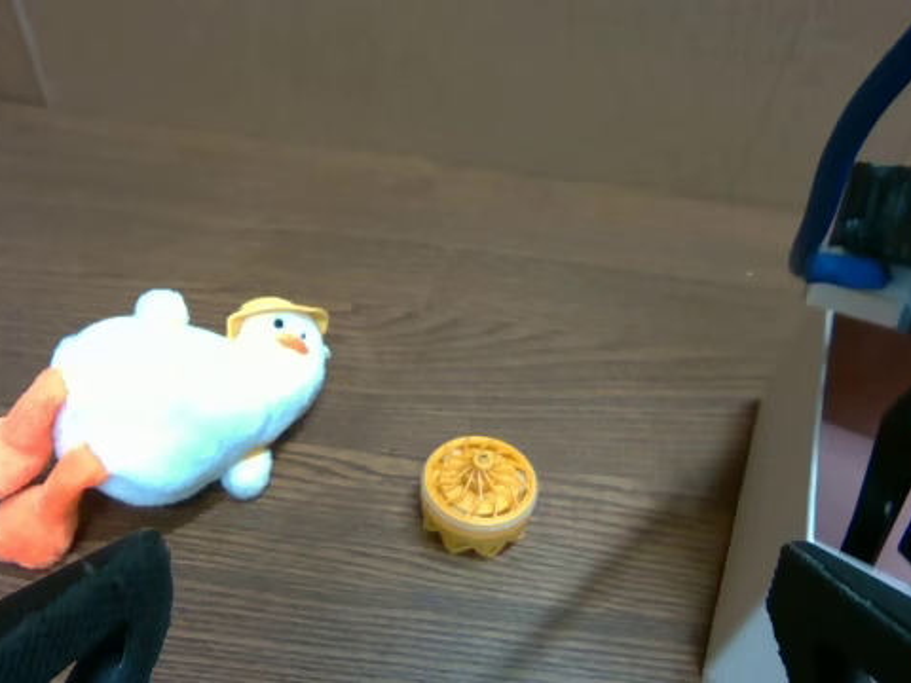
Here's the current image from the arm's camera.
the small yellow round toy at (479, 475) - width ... 5.0 centimeters
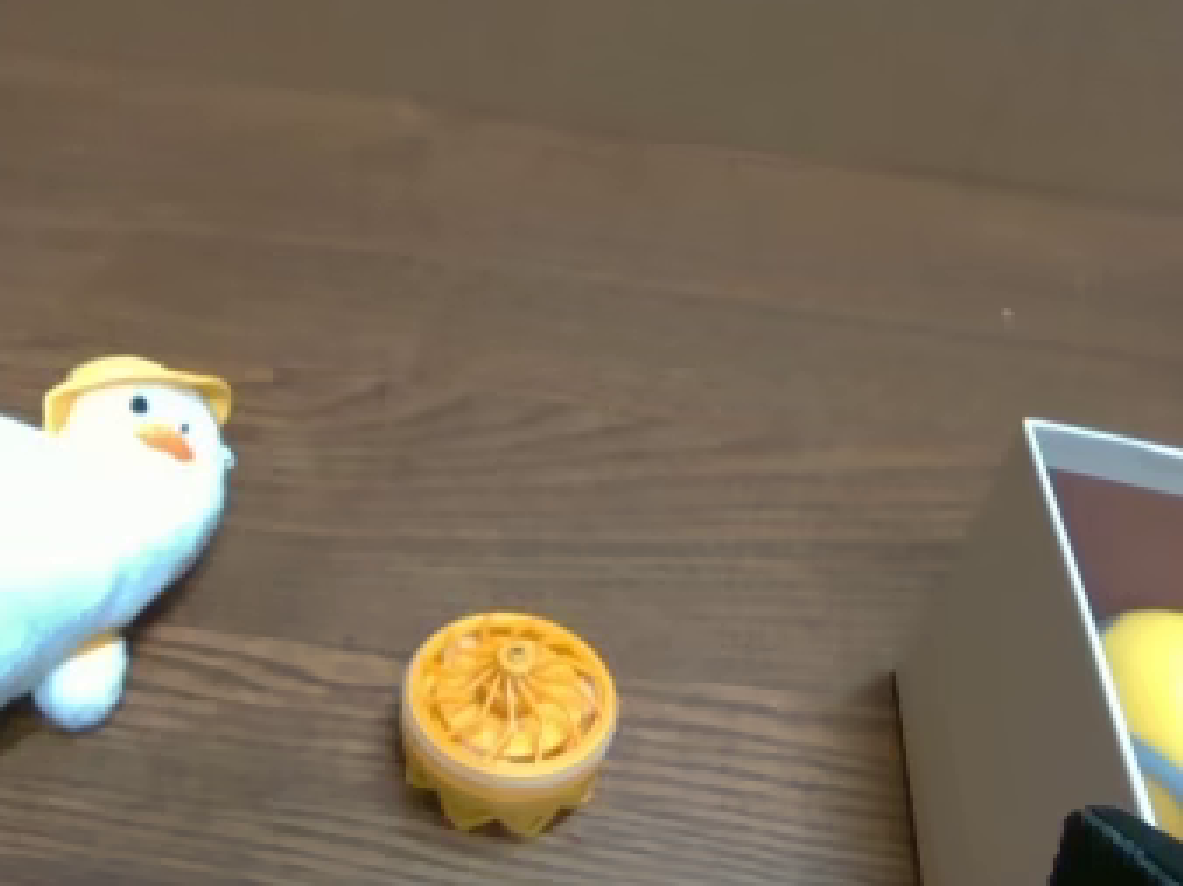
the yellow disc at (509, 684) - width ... 4.8 centimeters
